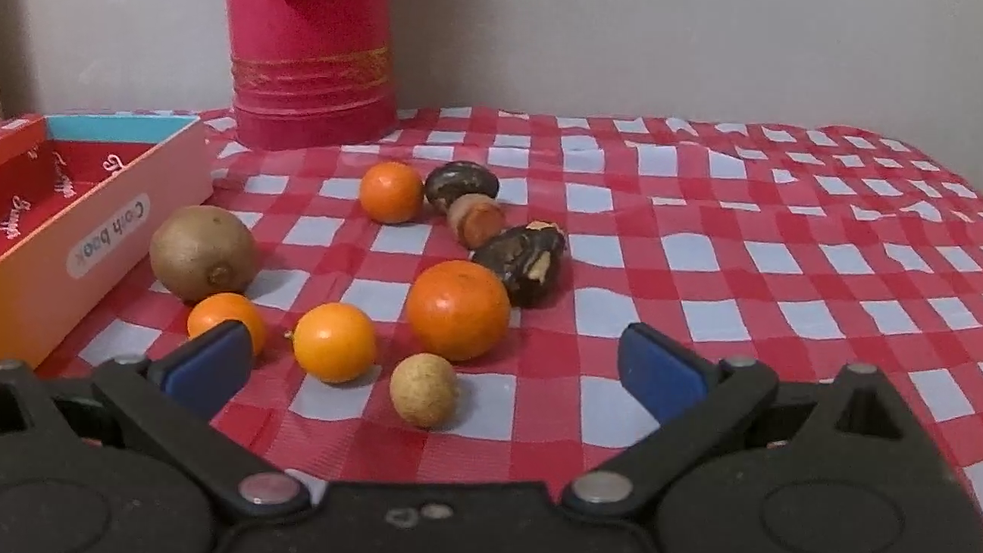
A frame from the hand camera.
**Which direction, as seen by the camera, would carry the brown kiwi toward the pale round fruit at column 424, row 379 rather than away from it: left or right?**
right

**On the horizontal interval spanning the centers of the pale round fruit at column 424, row 379 and the brown kiwi, which end, left or right, is the pale round fruit at column 424, row 379 at?**
right

